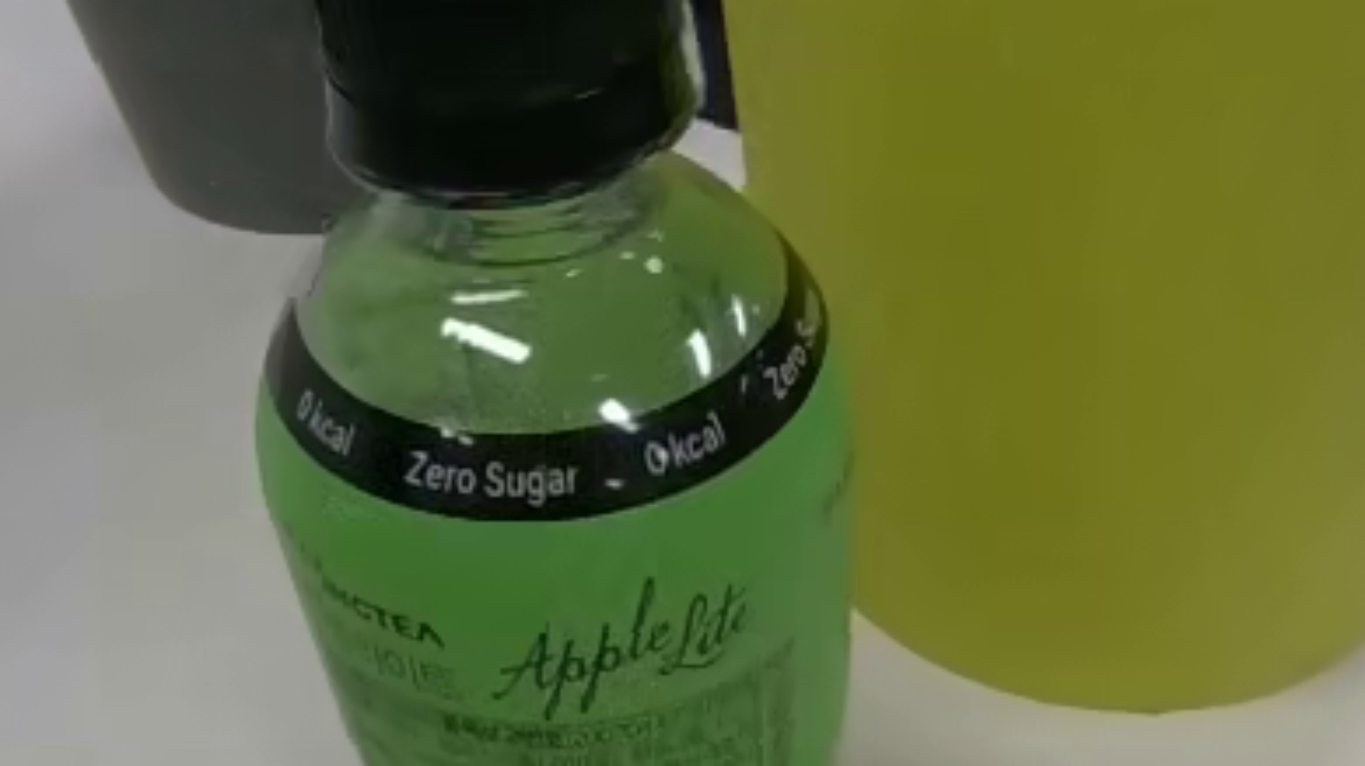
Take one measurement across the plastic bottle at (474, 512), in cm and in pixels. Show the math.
True size ~ 5.7 cm
Edge pixels: (272, 517), (846, 505)
Size in the image = sqrt((846 - 272)**2 + (517 - 505)**2) = 574 px
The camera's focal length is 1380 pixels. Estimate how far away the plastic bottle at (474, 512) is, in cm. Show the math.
Distance = focal length * true size / size in the image = 1380 * 5.7 / 574 = 13.7 cm
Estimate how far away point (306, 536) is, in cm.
13.3
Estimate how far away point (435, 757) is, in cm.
14.5
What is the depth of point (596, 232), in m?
0.12
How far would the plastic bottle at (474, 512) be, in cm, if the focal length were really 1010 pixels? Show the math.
Distance = focal length * true size / size in the image = 1010 * 5.7 / 574 = 10.0 cm
